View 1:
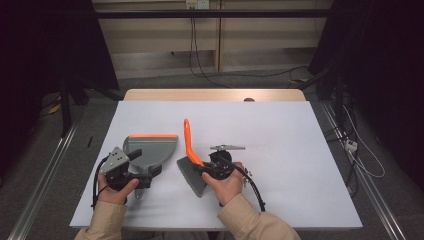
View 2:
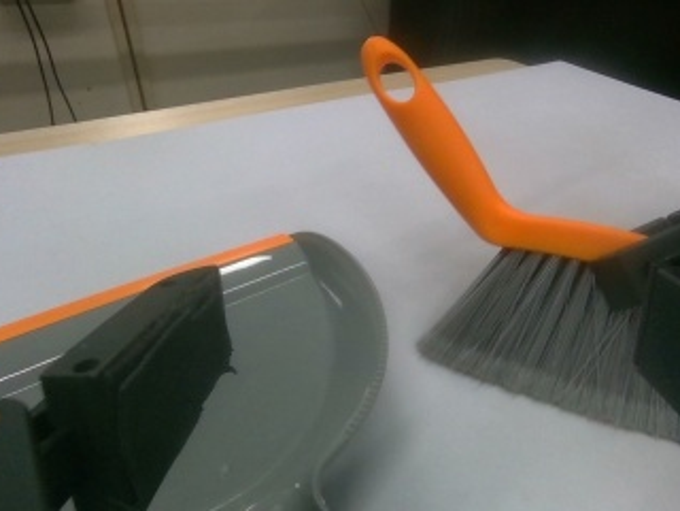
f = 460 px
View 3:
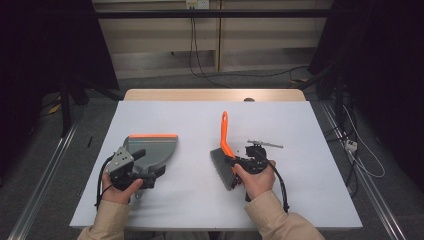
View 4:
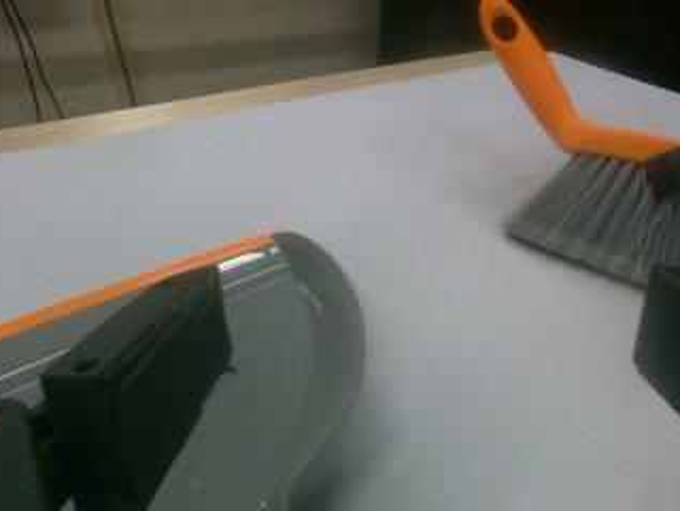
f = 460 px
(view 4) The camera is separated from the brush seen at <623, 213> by 0.242m.
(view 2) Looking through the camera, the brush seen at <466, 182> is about 0.196m away.
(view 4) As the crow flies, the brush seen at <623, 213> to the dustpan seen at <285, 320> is 0.192m.
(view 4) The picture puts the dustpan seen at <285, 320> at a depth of 0.221m.
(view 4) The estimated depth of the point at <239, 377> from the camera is 0.195m.
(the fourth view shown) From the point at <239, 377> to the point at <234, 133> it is 0.241m.
